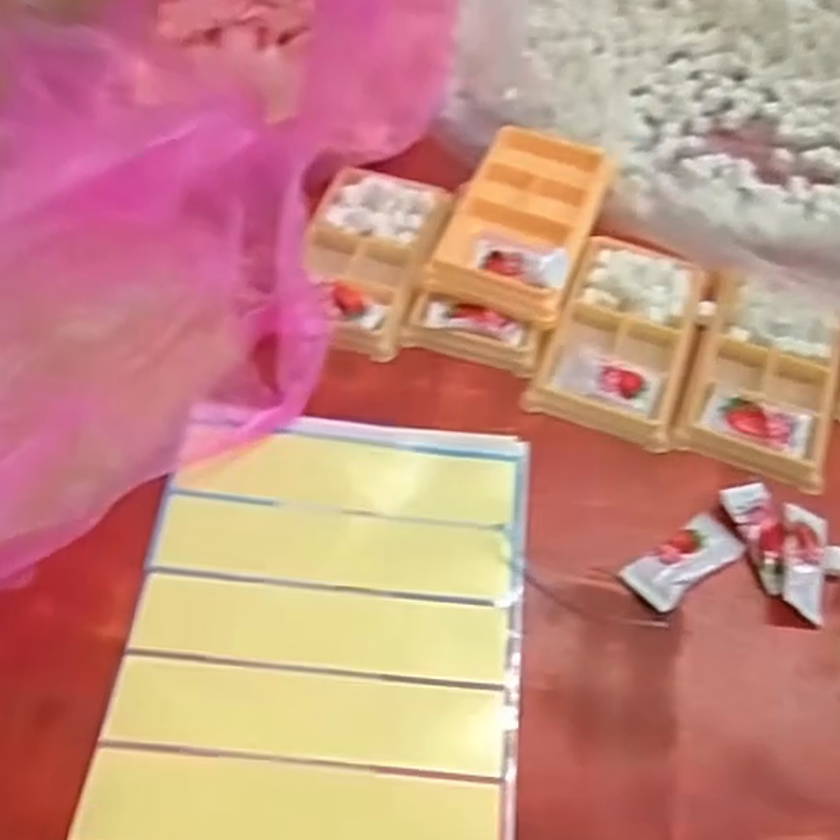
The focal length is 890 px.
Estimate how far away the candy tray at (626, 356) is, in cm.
50.6
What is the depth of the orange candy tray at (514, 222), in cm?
53.8
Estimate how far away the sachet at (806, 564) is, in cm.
43.6
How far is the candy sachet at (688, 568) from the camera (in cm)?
43.4
